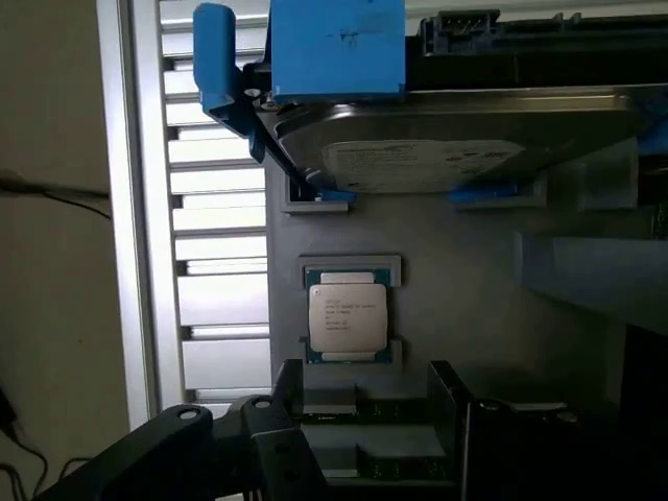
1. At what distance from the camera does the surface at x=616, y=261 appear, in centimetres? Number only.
14.2
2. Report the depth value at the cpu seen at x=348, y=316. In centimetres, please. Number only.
22.1
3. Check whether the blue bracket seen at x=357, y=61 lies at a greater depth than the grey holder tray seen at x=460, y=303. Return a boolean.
False
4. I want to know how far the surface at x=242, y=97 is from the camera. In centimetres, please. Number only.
8.4
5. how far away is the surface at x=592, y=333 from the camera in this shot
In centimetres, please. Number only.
22.8
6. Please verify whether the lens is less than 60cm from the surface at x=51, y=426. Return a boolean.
False
